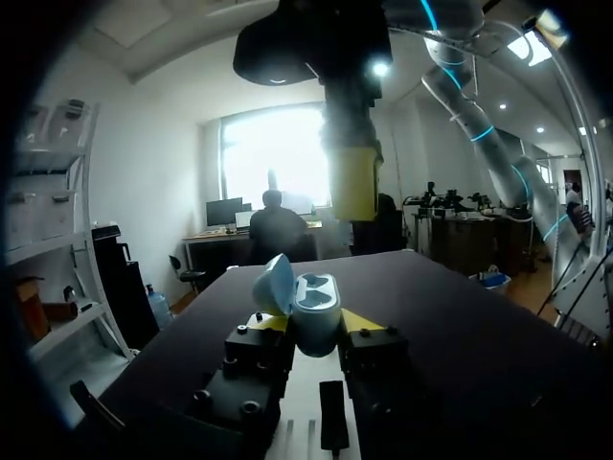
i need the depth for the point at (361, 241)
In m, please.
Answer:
Depth: 1.687 m.
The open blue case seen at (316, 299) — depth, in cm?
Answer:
Approximately 10.3 cm.
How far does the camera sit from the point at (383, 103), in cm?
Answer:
Around 255.5 cm.
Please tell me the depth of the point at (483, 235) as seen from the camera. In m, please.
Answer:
1.260 m.
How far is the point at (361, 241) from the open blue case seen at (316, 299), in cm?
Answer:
I get 163.1 cm.
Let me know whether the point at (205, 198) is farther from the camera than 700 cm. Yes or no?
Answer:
no
